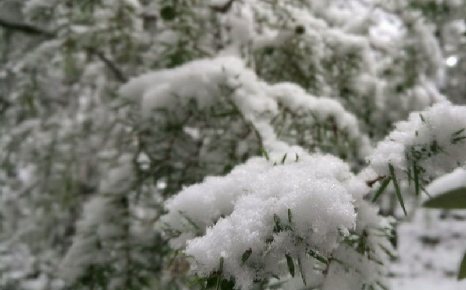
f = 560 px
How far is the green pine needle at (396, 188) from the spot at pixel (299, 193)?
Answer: 0.035 m.
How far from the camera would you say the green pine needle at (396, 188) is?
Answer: 0.197 m.
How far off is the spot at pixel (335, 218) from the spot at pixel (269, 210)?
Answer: 0.022 m.
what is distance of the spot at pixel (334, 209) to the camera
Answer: 0.191 m.
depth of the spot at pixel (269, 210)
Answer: 0.194 m.
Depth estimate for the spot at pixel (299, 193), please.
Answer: 0.194 m.
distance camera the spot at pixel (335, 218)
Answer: 0.190 m.
